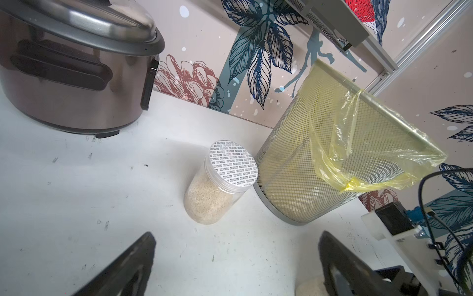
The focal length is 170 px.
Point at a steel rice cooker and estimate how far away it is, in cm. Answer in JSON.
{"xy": [79, 49], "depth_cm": 19.3}
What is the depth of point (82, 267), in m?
0.189
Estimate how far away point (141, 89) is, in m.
0.297
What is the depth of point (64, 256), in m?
0.187
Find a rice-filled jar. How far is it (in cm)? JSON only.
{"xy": [227, 174], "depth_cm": 22.6}
